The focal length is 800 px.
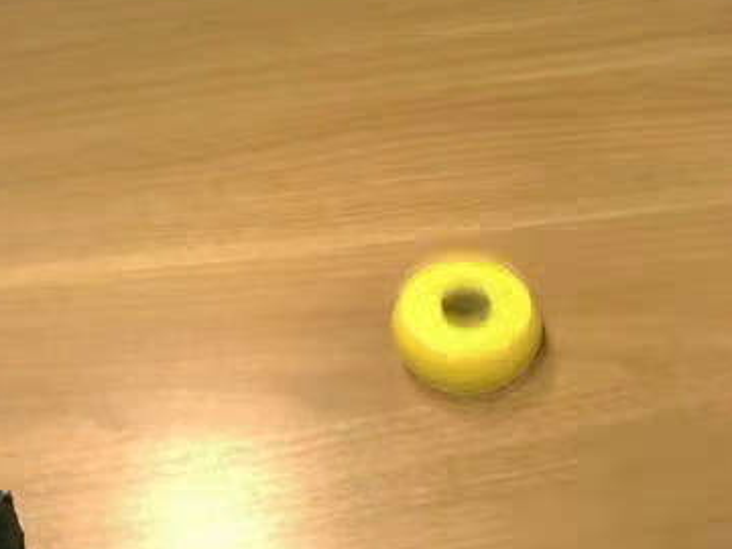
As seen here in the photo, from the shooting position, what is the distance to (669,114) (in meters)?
0.35

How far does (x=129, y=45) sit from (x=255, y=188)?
160 millimetres

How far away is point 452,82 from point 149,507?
24.7cm

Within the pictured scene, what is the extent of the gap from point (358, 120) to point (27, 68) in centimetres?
19.6

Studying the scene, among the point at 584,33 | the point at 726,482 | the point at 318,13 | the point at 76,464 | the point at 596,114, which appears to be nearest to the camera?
the point at 726,482

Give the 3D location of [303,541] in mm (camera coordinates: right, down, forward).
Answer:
(-17, 75, 227)

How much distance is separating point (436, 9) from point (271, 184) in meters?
0.17

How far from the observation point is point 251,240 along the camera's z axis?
1.046ft

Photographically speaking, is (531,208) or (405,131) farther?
(405,131)

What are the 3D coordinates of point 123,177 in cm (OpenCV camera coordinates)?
(-10.8, -4.3, 35.7)

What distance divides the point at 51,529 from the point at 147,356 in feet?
0.22

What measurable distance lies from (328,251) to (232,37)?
0.19 meters

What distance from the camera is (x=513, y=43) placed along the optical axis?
410mm

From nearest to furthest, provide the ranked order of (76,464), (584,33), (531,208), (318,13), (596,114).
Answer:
1. (76,464)
2. (531,208)
3. (596,114)
4. (584,33)
5. (318,13)

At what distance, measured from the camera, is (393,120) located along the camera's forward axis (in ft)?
1.21

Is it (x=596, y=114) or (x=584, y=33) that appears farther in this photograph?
(x=584, y=33)

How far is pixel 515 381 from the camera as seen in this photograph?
259 mm

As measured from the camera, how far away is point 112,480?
24.6 cm

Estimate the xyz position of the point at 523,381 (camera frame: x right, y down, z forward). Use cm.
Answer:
(5.1, 3.5, 25.9)

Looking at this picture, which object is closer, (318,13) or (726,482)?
(726,482)

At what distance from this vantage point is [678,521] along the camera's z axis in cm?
22.0

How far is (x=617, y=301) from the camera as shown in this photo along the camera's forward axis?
10.98 inches

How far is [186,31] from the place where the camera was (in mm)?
448
